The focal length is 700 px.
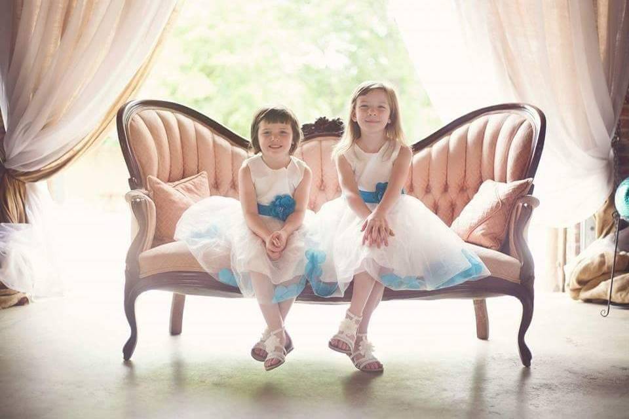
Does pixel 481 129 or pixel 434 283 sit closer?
pixel 434 283

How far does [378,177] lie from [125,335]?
1339mm

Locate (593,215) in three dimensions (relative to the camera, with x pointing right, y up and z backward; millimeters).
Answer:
(1646, -37, -4121)

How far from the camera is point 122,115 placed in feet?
9.52

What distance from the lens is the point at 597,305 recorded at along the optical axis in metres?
3.85

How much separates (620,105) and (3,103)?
3.36 meters

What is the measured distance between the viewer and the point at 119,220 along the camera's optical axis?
7.64m

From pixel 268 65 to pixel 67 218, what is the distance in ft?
9.61

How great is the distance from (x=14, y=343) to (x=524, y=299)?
2060 mm

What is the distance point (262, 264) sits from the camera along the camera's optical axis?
235 centimetres

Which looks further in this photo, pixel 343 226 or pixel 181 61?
pixel 181 61

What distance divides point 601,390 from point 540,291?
6.70ft

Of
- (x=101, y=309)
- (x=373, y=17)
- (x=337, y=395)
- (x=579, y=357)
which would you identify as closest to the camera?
(x=337, y=395)

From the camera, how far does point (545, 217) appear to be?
12.9 ft

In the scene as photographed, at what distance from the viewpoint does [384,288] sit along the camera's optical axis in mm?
2457

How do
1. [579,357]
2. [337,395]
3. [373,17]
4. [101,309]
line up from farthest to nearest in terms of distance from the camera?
[373,17] > [101,309] > [579,357] > [337,395]

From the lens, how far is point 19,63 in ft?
12.2

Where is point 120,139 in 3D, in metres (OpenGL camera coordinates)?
(-0.79, 0.29, -2.87)

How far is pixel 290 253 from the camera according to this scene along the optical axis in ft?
7.88

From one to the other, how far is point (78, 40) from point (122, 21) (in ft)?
0.87

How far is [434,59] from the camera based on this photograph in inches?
150

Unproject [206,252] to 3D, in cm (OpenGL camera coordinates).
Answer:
(-38, -15, -246)
